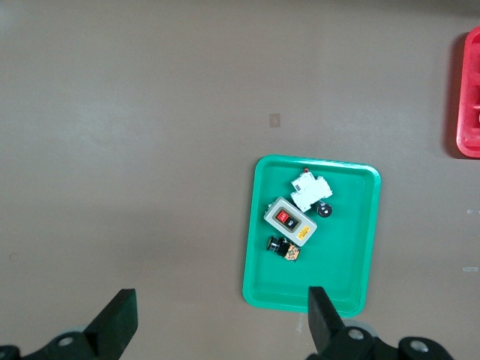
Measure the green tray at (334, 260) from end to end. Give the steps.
Actual size ~ 32.5 cm
Endpoints: (302, 311), (319, 160)
Size in pixels = sqrt((319 - 302)**2 + (311 - 160)**2) = 152 px
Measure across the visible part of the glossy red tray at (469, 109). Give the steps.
Actual size ~ 24.5 cm
Endpoints: (468, 34), (468, 156)
Size in pixels = 156 - 34 = 122 px
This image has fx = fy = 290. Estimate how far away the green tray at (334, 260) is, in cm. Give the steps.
Distance = focal length * actual size / size in pixels = 290 * 32.5 / 152 = 62.0 cm
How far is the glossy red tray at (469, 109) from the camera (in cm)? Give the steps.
Distance = focal length * actual size / size in pixels = 290 * 24.5 / 122 = 58.2 cm
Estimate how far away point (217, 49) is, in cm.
62.4
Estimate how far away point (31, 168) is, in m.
0.658
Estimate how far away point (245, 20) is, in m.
0.617
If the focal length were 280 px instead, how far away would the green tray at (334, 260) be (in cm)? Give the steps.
Distance = focal length * actual size / size in pixels = 280 * 32.5 / 152 = 59.9 cm
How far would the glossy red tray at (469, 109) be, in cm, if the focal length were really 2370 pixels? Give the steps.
Distance = focal length * actual size / size in pixels = 2370 * 24.5 / 122 = 475.9 cm
